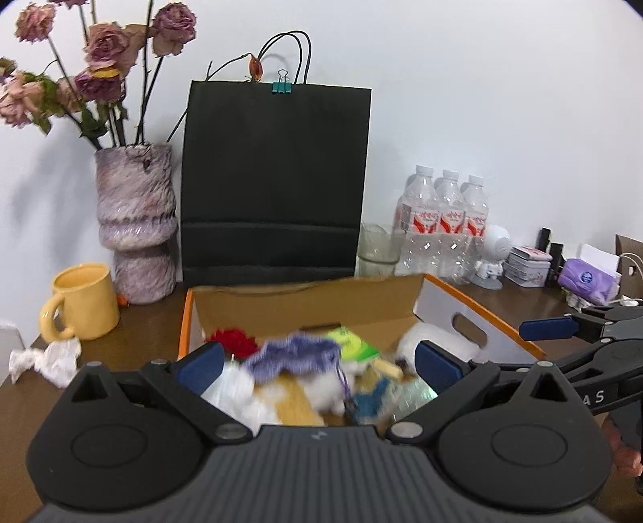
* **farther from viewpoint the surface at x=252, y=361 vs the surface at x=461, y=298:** The surface at x=461, y=298
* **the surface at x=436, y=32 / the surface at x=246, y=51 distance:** 37.4 cm
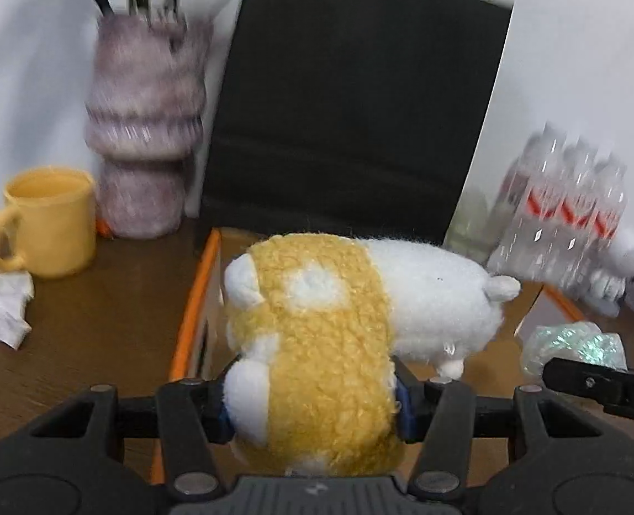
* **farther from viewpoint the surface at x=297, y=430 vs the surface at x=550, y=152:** The surface at x=550, y=152
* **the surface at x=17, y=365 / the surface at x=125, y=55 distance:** 28.3 cm
